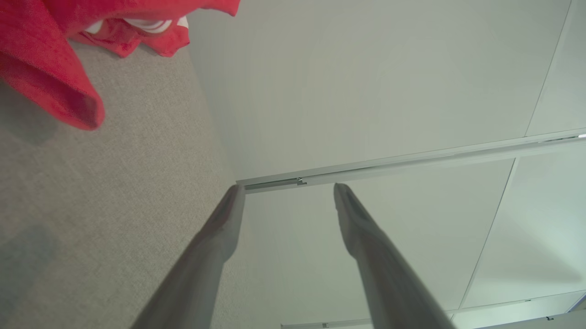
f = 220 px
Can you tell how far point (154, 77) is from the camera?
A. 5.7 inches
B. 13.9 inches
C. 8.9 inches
C
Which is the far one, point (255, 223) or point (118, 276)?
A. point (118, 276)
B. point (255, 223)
B
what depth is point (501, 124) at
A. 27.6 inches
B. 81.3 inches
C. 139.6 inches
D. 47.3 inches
A
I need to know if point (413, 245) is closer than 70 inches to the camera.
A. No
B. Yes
B
